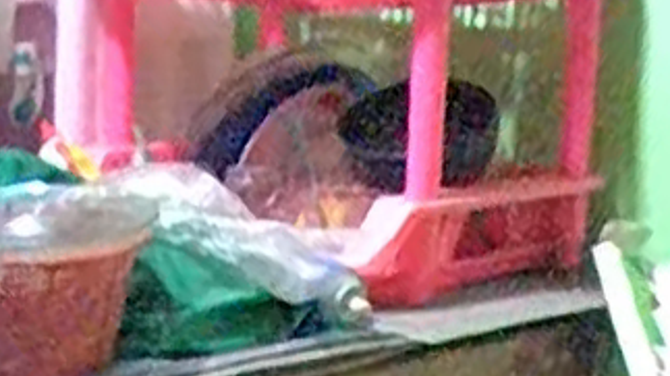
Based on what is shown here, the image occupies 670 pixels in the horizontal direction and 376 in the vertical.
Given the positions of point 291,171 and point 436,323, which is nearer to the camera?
point 436,323

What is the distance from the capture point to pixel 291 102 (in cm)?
123.1

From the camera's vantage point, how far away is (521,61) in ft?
4.105

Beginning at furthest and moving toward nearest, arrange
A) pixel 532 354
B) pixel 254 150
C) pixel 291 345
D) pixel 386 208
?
pixel 254 150
pixel 532 354
pixel 386 208
pixel 291 345

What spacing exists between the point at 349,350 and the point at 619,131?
1.312ft

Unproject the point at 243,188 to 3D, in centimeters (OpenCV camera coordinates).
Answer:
(-9.1, 0.0, 120.8)

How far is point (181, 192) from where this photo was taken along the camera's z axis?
920 mm

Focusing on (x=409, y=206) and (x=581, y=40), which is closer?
(x=409, y=206)

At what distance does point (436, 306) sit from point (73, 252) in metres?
0.374

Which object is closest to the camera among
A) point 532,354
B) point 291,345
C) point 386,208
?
point 291,345

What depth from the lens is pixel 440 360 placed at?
1.030 metres

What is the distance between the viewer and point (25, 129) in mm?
1341

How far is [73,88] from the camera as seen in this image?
4.088 feet

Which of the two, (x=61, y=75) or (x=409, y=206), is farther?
(x=61, y=75)

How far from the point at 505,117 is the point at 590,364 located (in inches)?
10.27

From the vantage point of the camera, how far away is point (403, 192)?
100.5 centimetres

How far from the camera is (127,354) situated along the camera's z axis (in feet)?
2.779

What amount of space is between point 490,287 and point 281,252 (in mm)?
267

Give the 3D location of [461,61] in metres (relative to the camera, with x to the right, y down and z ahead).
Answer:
(0.130, -0.130, 1.259)

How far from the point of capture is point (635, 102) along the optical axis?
1.177 m

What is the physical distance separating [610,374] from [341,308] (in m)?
0.372

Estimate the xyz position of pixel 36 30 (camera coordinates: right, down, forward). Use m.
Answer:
(-0.321, -0.169, 1.288)

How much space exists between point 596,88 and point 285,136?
305mm
